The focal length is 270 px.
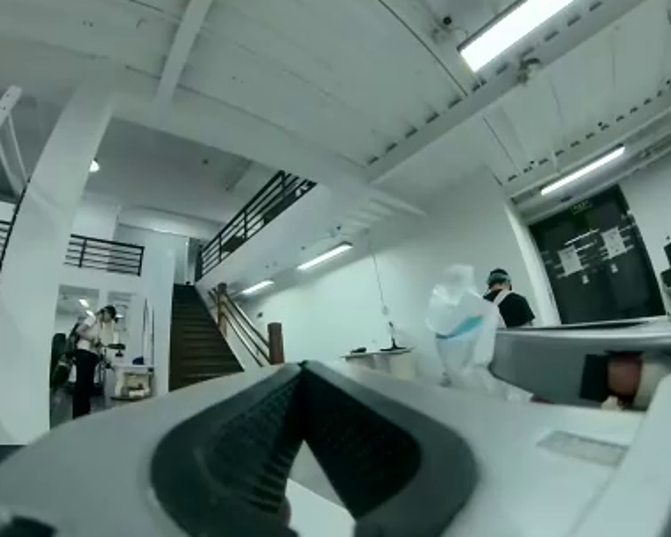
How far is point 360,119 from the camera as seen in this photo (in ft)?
6.48

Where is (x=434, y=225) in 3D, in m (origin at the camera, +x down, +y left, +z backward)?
(-0.523, -1.277, -3.363)

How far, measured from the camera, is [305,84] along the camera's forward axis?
156.0cm

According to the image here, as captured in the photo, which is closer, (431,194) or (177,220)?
(431,194)

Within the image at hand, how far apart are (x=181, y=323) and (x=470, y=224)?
4.38 meters

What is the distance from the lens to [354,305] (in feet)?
13.33

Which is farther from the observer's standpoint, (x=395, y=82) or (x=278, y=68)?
(x=395, y=82)

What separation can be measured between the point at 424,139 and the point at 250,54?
5.131 feet

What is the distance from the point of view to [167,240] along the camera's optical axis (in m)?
5.44

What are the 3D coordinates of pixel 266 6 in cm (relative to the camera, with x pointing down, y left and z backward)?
(-140.0, 31.7, -99.6)

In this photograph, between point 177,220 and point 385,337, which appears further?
point 177,220

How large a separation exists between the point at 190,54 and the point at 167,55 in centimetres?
15.0

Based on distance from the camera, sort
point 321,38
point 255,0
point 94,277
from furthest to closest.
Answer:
1. point 94,277
2. point 321,38
3. point 255,0

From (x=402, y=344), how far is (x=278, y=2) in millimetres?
3658

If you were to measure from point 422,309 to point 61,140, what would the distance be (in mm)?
3703

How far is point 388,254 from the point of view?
3782mm

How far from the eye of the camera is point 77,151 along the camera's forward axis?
822 millimetres

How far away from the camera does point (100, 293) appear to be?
425.7 cm

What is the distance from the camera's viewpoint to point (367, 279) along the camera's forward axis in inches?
156.56

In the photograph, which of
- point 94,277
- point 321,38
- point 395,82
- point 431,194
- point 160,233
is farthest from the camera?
point 160,233

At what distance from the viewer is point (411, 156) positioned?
224.1 cm

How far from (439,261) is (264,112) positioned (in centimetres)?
262.5

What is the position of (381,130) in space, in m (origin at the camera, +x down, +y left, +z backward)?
(-1.174, -0.426, -2.124)
